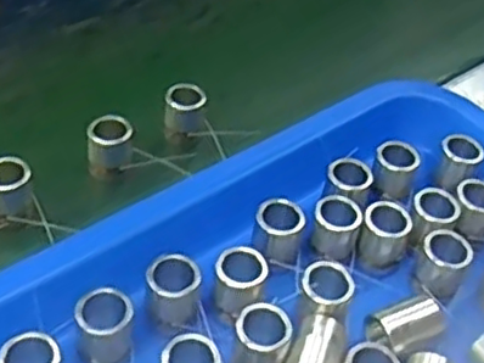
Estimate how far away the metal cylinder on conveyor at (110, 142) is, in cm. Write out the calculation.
Opposite edges: (110, 114), (110, 177)
Physical size ≈ 3.5 cm
Apparent size = 177 − 114 = 63 px
Focal length ≈ 780 px
Distance = focal length × physical size ÷ apparent size = 780 × 3.5 ÷ 63 = 43.3 cm
